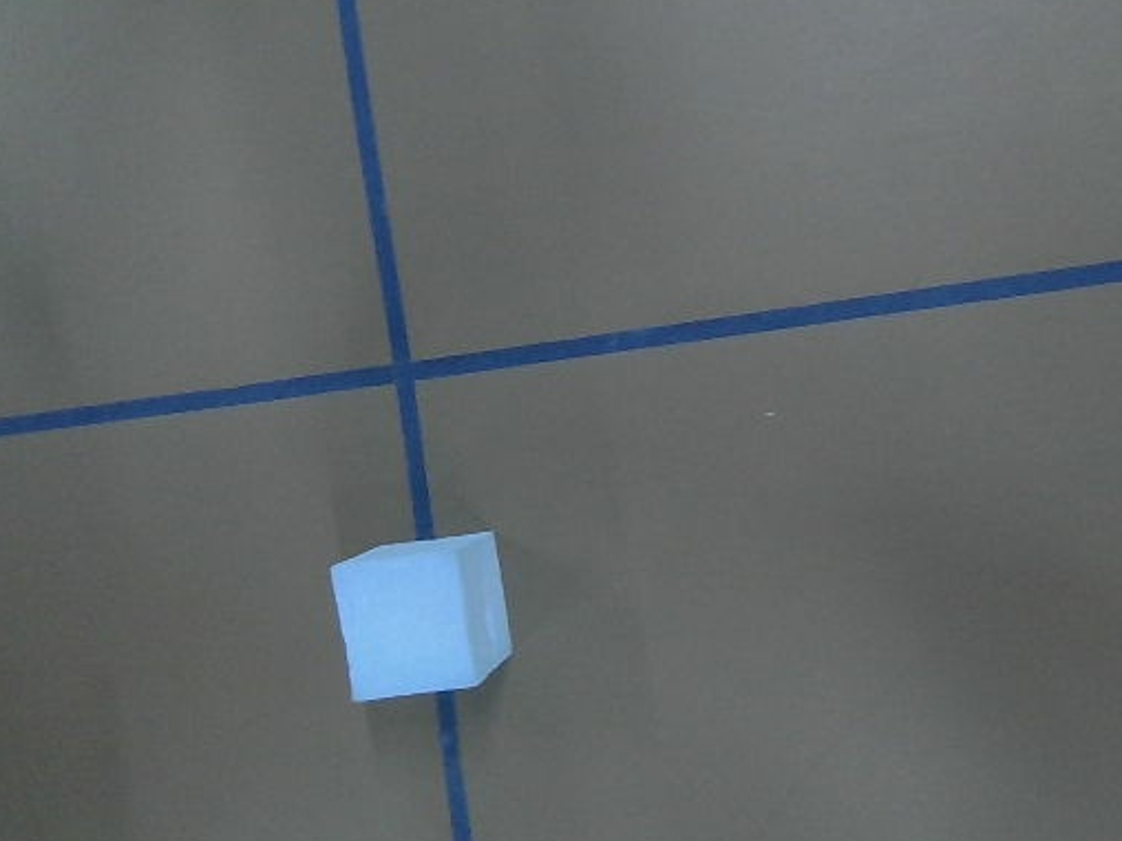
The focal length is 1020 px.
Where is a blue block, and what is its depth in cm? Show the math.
Pixel: (425, 625)
Edge pixels: (344, 629), (503, 604)
Apparent size = √((503 - 344)² + (629 - 604)²) = 161 px
Physical size ≈ 7.6 cm
Distance from the camera = focal length × physical size / apparent size = 1020 × 7.6 / 161 = 48.1 cm
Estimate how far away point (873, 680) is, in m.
0.484
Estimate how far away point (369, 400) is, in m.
0.517
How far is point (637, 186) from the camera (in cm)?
50.0
